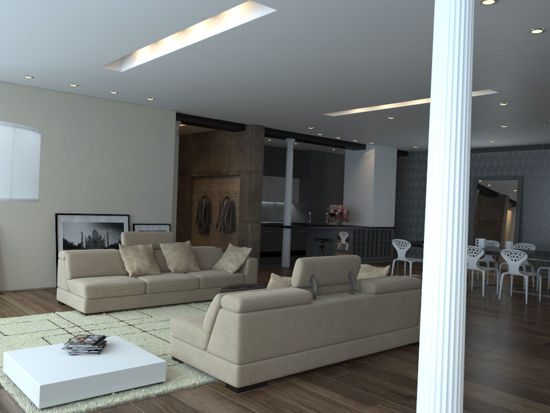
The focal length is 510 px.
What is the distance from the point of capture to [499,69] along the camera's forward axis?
18.7ft

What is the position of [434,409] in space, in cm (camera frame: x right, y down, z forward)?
(63, 81, 204)

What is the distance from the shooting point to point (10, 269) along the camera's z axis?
7.47 meters

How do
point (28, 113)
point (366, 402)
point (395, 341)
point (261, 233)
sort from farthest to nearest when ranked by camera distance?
point (261, 233) → point (28, 113) → point (395, 341) → point (366, 402)

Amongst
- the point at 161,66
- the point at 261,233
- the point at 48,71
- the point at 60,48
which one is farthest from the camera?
the point at 261,233

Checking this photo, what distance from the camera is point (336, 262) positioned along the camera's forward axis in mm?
4631

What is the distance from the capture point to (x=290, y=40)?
500cm

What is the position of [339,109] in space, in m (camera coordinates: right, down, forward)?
(1.06, -1.59, 8.43)

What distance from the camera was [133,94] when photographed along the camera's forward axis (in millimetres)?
7888

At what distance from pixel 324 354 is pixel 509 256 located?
513cm

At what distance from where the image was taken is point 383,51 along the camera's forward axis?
5.23m

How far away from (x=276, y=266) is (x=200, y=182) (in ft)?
8.62

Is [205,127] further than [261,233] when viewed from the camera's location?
No

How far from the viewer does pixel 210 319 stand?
4.00 metres

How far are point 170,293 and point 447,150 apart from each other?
5.28 m

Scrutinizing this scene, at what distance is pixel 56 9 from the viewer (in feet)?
14.5

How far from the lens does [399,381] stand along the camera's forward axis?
4.16 m

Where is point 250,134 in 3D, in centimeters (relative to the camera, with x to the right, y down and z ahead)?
(-49, -146, 1040)

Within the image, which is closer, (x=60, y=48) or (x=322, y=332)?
(x=322, y=332)

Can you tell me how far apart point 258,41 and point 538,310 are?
221 inches

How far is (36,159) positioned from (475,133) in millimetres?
9463

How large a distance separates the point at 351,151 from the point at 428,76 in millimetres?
7329

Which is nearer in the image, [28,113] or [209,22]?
[209,22]
